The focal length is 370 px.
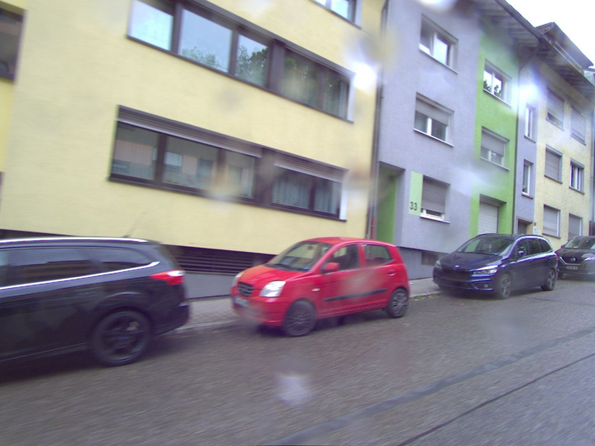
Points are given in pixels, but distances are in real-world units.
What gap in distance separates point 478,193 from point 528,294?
6676mm

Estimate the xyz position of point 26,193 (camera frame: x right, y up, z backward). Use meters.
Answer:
(-4.64, 0.49, -6.23)

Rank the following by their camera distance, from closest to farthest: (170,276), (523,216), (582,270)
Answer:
(170,276)
(582,270)
(523,216)

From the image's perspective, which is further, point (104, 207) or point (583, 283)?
point (583, 283)

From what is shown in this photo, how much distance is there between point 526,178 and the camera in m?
17.4

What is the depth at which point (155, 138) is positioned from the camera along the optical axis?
25.3ft

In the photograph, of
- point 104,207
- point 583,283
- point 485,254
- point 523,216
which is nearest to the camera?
point 104,207

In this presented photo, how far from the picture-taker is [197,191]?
25.9 ft

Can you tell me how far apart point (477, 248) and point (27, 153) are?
32.6 ft

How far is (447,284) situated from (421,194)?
135 inches

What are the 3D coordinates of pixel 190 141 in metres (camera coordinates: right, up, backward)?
(-2.50, 1.84, -8.54)

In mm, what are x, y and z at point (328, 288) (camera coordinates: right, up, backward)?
(503, -1037, -6050)

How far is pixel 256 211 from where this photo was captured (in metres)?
8.78

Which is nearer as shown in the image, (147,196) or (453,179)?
(147,196)

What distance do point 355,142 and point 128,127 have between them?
604 centimetres

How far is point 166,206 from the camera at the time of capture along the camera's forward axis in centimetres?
759

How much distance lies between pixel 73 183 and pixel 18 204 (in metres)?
0.89

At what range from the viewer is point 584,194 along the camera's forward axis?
2129cm

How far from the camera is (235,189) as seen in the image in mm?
8940

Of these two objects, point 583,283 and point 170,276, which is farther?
point 583,283

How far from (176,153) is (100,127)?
5.83 ft

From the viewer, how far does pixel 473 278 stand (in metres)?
9.15

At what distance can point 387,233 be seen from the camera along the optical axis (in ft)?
39.9
